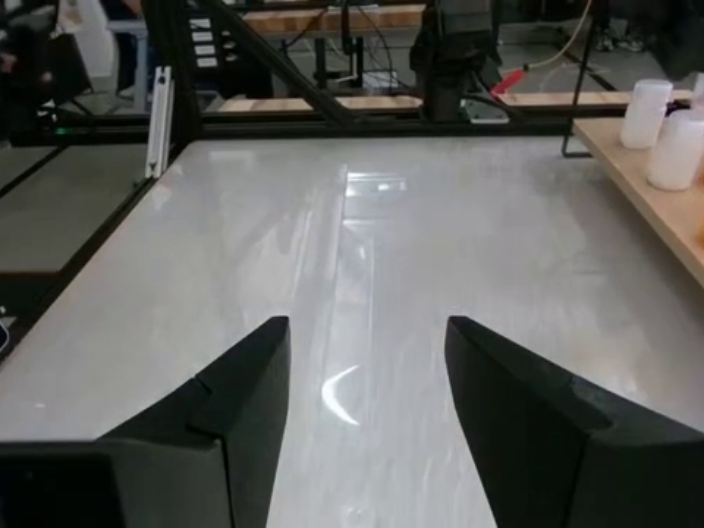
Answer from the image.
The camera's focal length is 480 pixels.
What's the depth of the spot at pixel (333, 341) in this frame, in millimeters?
351 mm
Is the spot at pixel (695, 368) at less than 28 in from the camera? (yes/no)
yes
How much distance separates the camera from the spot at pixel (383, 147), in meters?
0.628 m
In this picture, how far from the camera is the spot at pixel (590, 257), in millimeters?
419 mm
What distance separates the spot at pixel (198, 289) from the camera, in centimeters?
40.6 cm
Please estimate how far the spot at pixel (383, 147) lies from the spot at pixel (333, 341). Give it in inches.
13.8 in
